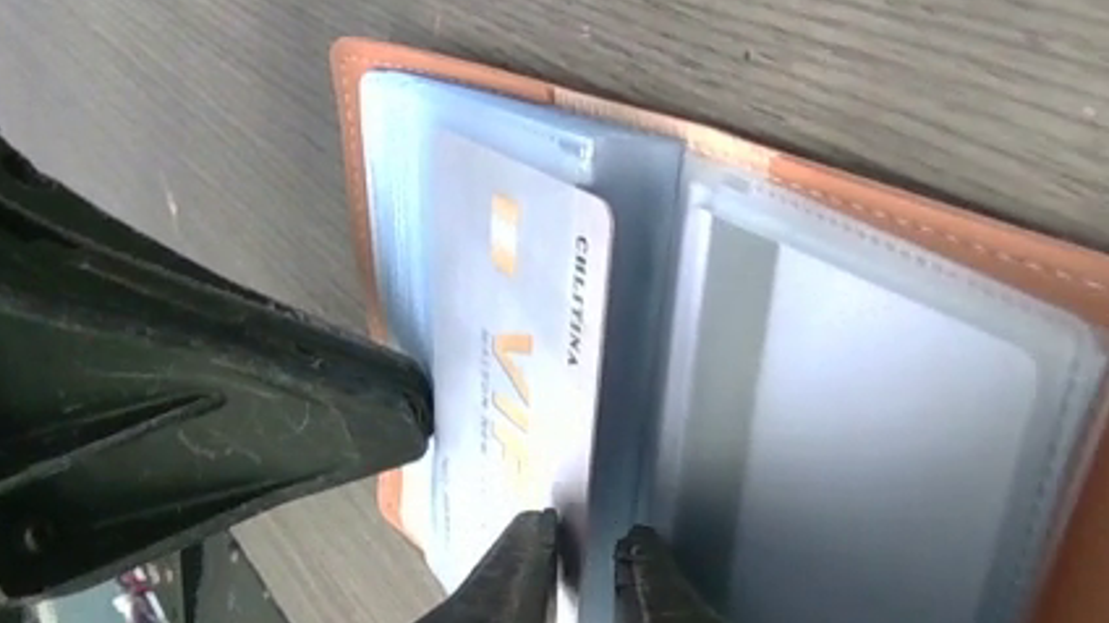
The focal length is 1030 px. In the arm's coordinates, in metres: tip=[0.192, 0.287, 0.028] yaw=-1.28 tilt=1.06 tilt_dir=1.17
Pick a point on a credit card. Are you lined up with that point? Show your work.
Credit card: at (524, 249)
Going straight down, the gripper lands at: (657, 520)
Gap right in the picture ≈ -0.013 m
Gap up in the picture ≈ 0.040 m
Picture right, in the arm's axes = (cos(yaw), sin(yaw)) = (cos(-1.28), sin(-1.28)) = (0.287, -0.958)
Picture up, in the arm's axes = (-sin(yaw), cos(yaw)) = (0.958, 0.287)
Move = gap right * picture right + gap up * picture up = -0.013 * (0.287, -0.958) + 0.040 * (0.958, 0.287) = (0.035, 0.024) m
Target = tip + move = (0.192, 0.287) + (0.035, 0.024) = (0.227, 0.311) m
Distance to move = sqrt(0.035^2 + 0.024^2) = 0.042 m
Lined up (within 0.02 m)? 0.042 >= 0.02, so no
